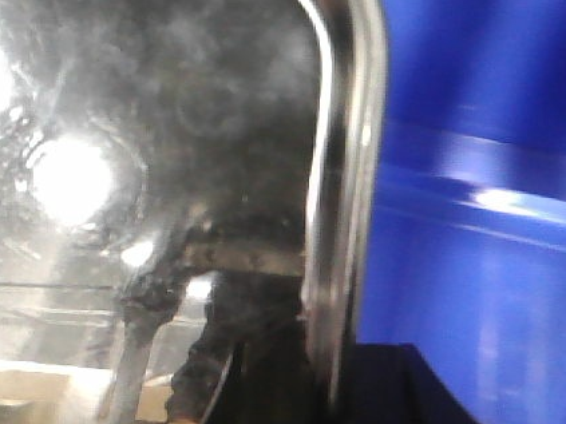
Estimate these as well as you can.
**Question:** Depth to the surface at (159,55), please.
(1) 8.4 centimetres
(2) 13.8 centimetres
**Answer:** 2

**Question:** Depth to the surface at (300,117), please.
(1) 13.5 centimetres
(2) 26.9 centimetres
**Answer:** 1

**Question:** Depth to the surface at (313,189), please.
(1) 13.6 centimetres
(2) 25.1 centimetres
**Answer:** 1

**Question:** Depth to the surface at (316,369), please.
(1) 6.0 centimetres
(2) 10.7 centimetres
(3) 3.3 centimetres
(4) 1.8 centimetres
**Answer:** 2

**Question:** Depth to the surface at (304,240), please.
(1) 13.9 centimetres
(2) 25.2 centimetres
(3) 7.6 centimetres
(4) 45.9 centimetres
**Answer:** 1

